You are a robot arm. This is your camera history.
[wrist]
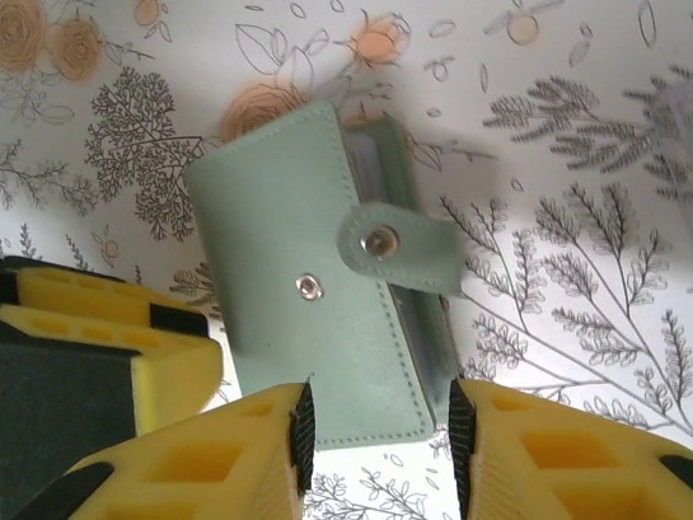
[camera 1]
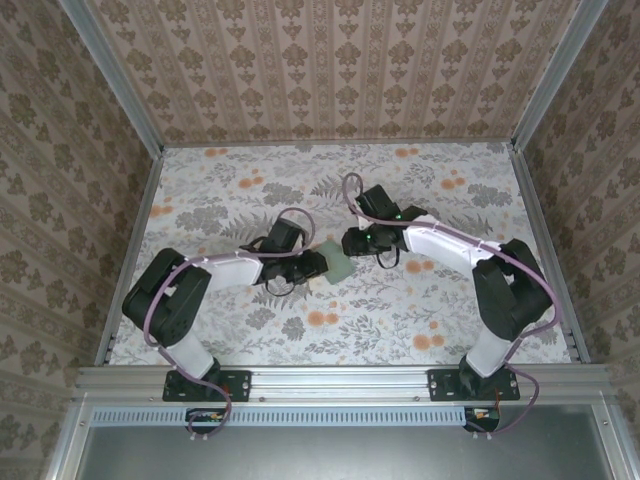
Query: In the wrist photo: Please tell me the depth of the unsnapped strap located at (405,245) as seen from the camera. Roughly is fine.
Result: The unsnapped strap located at (405,245) is at a depth of 6 in.
